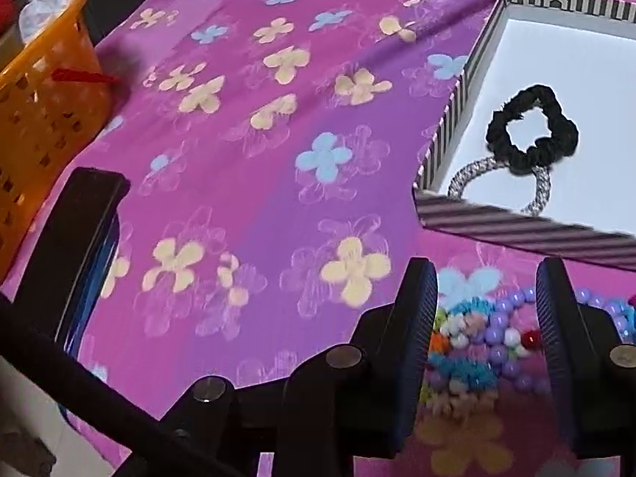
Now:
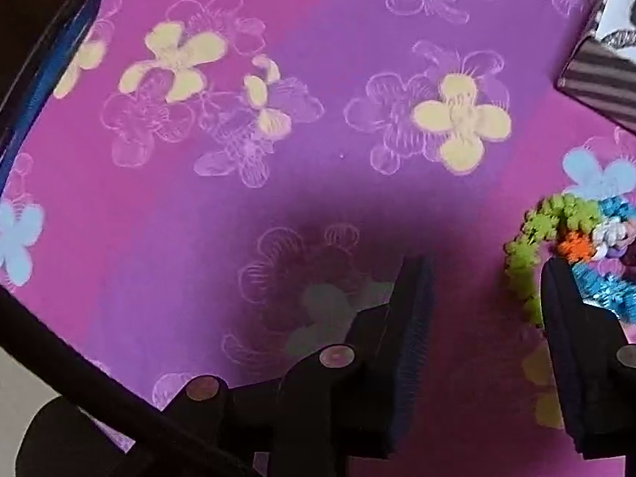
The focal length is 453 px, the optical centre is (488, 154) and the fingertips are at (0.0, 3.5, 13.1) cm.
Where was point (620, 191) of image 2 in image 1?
[483, 292]
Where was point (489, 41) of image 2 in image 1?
[371, 206]
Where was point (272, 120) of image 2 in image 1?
[237, 294]
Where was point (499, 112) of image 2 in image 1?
[380, 256]
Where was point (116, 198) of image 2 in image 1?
[151, 356]
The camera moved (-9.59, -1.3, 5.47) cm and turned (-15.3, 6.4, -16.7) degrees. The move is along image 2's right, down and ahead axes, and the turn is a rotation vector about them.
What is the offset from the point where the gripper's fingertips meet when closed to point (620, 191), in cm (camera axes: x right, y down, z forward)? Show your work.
Same point in image 1: (483, 292)
Lens distortion: small
Without the rotation = (483, 292) rotated by (15.3, -6.4, 16.7) degrees = (413, 155)
Shift in x = 413 - 620 = -207 px
Pixels from centre = 413 - 488 = -75 px
Depth = (focal length * move right - pixels from centre * move ahead) / shift = (453 * (-9.59) - (-75) * 5.47) / (-207) = (-4344.27 - (-410.25)) / (-207) = -3934.02 / (-207) = 19.0 cm
Right of the camera ≈ 5.7 cm
Down from the camera ≈ 1.6 cm
From the fingertips = (right, down, depth) - fingertips = (5.7, 1.6, 19.0) - (0.0, 3.5, 13.1) = (5.7, -1.9, 5.9) cm
If I closed now, would that point be between the fingertips? no
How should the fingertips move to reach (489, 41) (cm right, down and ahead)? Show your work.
Same point in image 1: (371, 206)
Lens distortion: small
Without the rotation = (371, 206) rotated by (15.3, -6.4, 16.7) degrees = (321, 40)
Shift in x = 321 - 489 = -168 px
Pixels from centre = 321 - 488 = -167 px
Depth = (focal length * move right - pixels from centre * move ahead) / shift = (453 * (-9.59) - (-167) * 5.47) / (-168) = (-4344.27 - (-913.49)) / (-168) = -3430.78 / (-168) = 20.4 cm
Right of the camera = (x - centre x) * depth / focal length = (489 - 488) * 20.4 / 453 = 0.0 cm
Down from the camera = (y - centre y) * depth / focal length = (41 - 154) * 20.4 / 453 = -5.1 cm
From the fingertips = (right, down, depth) - fingertips = (0.0, -5.1, 20.4) - (0.0, 3.5, 13.1) = (0.0, -8.6, 7.3) cm
If I closed now, would that point be between the fingertips? no
